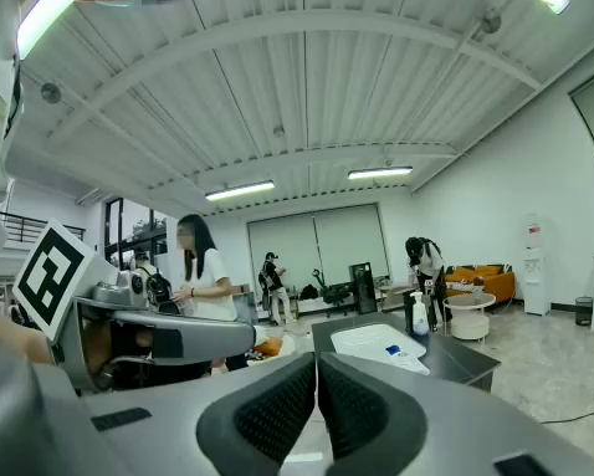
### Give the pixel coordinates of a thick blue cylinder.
can't see any thick blue cylinder

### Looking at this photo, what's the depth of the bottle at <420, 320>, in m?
0.60 m

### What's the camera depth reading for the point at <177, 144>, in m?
2.29 m

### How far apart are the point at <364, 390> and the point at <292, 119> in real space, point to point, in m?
2.74 m

